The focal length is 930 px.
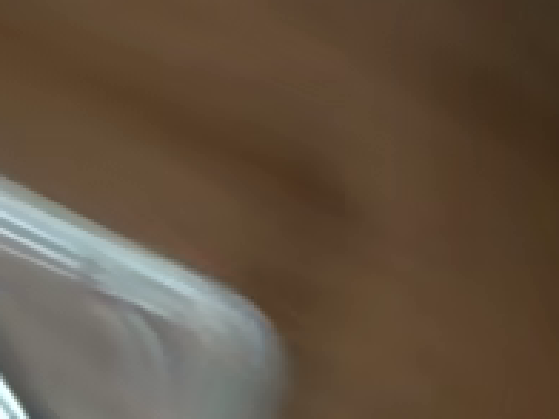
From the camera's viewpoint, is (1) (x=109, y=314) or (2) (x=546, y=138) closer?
(1) (x=109, y=314)

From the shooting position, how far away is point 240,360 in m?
0.36

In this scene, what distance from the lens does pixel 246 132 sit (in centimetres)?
37.2

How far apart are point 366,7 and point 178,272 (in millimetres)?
134

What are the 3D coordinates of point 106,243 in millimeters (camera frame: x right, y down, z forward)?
(-65, 13, 361)

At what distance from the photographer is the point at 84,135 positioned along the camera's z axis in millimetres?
365

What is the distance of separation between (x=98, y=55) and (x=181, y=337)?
0.12 m

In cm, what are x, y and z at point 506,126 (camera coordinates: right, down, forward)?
(9.6, -3.5, 38.4)

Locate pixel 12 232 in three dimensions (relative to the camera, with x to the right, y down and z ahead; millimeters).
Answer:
(-100, 8, 358)

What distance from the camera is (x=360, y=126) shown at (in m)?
0.38

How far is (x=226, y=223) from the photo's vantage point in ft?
1.21

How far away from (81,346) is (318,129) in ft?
0.41

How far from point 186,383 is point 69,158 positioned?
9.8 centimetres

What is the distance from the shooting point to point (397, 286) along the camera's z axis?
372 millimetres

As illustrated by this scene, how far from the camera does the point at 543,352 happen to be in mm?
376

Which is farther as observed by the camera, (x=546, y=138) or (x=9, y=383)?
(x=546, y=138)

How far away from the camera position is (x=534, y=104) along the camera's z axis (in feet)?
1.27

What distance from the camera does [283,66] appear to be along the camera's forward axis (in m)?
0.38

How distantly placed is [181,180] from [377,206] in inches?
3.13

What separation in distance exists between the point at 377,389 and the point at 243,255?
0.245 feet
